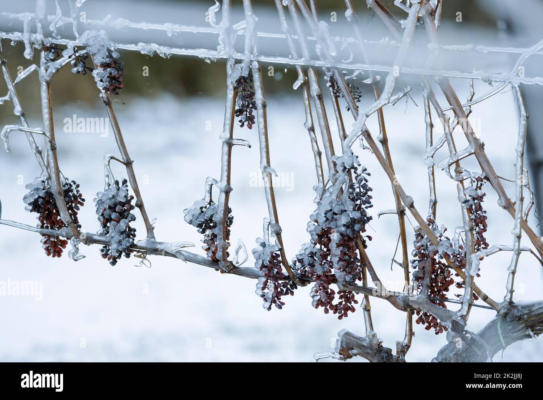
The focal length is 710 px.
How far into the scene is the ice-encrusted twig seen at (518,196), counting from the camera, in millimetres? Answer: The ice-encrusted twig seen at (518,196) lies at roughly 941 mm from the camera.
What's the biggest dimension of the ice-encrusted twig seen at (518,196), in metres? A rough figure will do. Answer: Measured end to end, the ice-encrusted twig seen at (518,196) is approximately 0.28 m.
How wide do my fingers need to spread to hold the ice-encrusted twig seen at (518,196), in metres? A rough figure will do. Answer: The real width of the ice-encrusted twig seen at (518,196) is roughly 0.01 m.
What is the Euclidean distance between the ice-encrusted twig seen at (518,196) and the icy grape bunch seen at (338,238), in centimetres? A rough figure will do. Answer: The distance separating the ice-encrusted twig seen at (518,196) and the icy grape bunch seen at (338,238) is roughly 24 cm.
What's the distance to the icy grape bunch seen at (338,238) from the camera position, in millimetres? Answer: The depth of the icy grape bunch seen at (338,238) is 953 mm.
